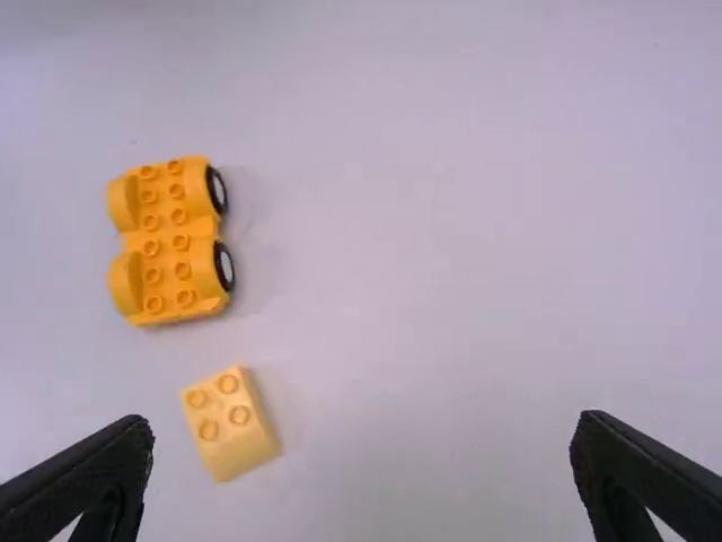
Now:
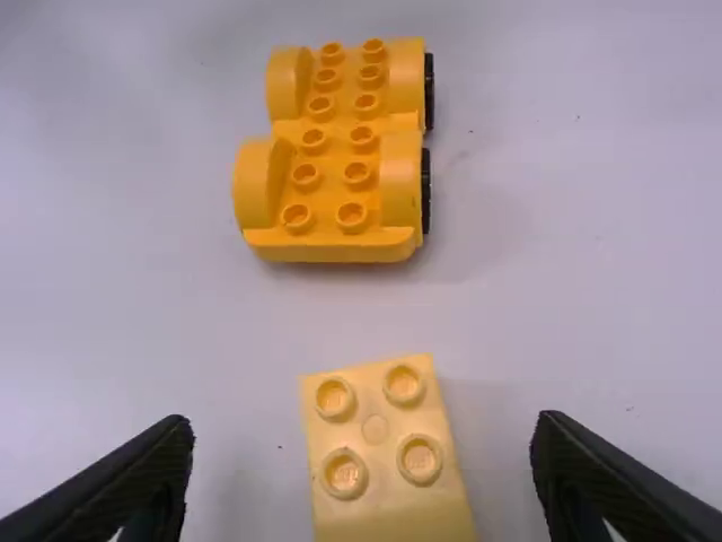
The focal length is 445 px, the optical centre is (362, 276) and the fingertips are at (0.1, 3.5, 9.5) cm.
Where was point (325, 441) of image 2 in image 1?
[195, 418]
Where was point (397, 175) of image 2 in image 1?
[202, 273]
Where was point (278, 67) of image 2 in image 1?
[113, 194]
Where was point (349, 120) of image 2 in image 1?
[169, 228]
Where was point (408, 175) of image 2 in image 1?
[208, 273]
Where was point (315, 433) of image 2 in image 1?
[190, 415]
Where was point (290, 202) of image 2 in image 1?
[148, 295]
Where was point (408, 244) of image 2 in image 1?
[220, 304]
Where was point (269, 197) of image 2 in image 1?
[134, 294]
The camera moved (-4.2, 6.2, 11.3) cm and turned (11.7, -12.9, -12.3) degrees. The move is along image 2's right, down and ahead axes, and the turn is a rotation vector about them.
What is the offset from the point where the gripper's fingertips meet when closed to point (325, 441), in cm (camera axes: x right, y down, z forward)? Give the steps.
In image 1: (195, 418)
Lens distortion: small
Corrected for the turn = (195, 418) rotated by (-11.7, 12.9, 12.3) degrees = (257, 482)
Parallax in x = 257 − 325 = -68 px
Pixels from centre = 257 − 362 = -105 px
Depth = (focal length × move right − pixels from centre × move ahead) ÷ parallax = (445 × (-4.2) − (-105) × 11.3) ÷ (-68) = (-1869 − (-1186.5)) ÷ (-68) = -682.5 ÷ (-68) = 10.0 cm
Right of the camera = (x − centre x) × depth ÷ focal length = (325 − 362) × 10.0 ÷ 445 = -0.8 cm
Down from the camera = (y − centre y) × depth ÷ focal length = (441 − 276) × 10.0 ÷ 445 = 3.7 cm
From the fingertips = (right, down, depth) − fingertips = (-0.8, 3.7, 10.0) − (0.1, 3.5, 9.5) = (-0.9, 0.2, 0.5) cm
If I closed now, would that point be between the fingertips? yes
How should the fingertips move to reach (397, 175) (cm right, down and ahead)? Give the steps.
In image 1: (202, 273)
Lens distortion: small
Corrected for the turn = (202, 273) rotated by (-11.7, 12.9, 12.3) degrees = (301, 340)
Parallax in y = 340 − 175 = 165 px
Pixels from centre = 340 − 276 = 64 px
Depth = (focal length × move down − pixels from centre × move ahead) ÷ parallax = (445 × 6.2 − 64 × 11.3) ÷ 165 = (2759 − 723.2) ÷ 165 = 2035.8 ÷ 165 = 12.3 cm
Right of the camera = (x − centre x) × depth ÷ focal length = (397 − 362) × 12.3 ÷ 445 = 1.0 cm
Down from the camera = (y − centre y) × depth ÷ focal length = (175 − 276) × 12.3 ÷ 445 = -2.8 cm
From the fingertips = (right, down, depth) − fingertips = (1.0, -2.8, 12.3) − (0.1, 3.5, 9.5) = (0.9, -6.3, 2.8) cm
If I closed now, would that point be between the fingertips? no
